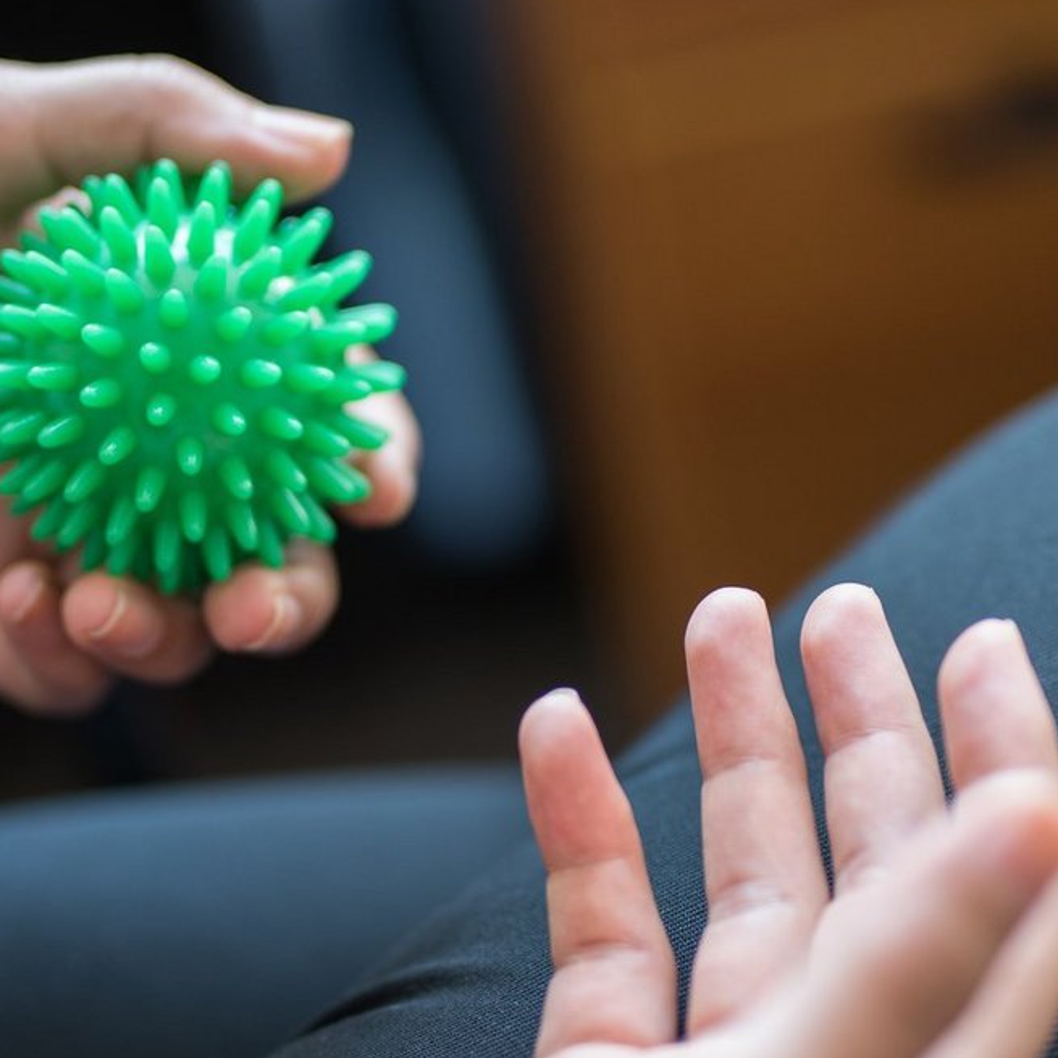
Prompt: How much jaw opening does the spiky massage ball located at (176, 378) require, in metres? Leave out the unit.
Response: 0.069

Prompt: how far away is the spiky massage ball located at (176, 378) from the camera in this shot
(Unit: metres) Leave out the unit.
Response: 0.448

